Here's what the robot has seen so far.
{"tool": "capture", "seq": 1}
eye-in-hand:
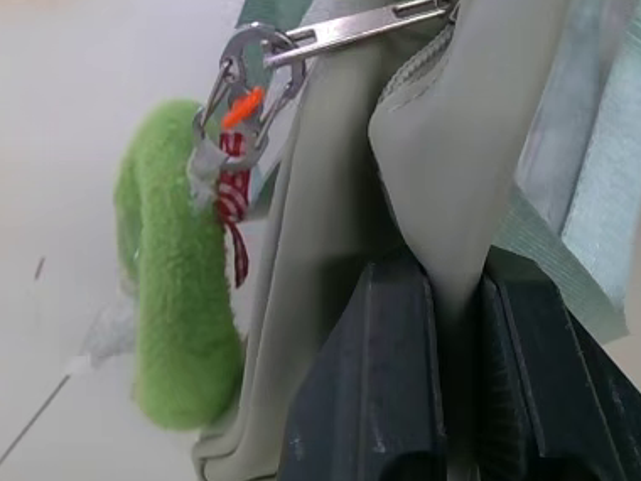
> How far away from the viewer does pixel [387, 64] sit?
roughly 92 mm
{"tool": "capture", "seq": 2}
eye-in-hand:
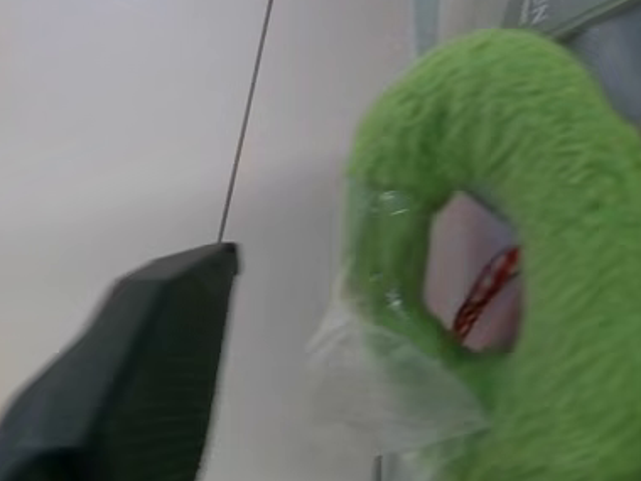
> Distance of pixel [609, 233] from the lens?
roughly 72 mm
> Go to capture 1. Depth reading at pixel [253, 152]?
roughly 106 mm
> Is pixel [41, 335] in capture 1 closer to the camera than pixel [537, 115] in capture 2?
no
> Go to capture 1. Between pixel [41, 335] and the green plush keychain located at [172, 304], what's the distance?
roughly 172 mm
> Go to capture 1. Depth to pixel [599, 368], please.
roughly 66 mm
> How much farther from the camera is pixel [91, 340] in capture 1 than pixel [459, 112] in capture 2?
185 mm
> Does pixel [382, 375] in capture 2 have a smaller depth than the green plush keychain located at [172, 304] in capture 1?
yes
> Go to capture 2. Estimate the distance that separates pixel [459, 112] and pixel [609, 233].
roughly 25 mm
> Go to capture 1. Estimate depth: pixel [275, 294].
roughly 97 mm
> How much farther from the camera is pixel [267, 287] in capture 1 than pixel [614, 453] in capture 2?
28 mm
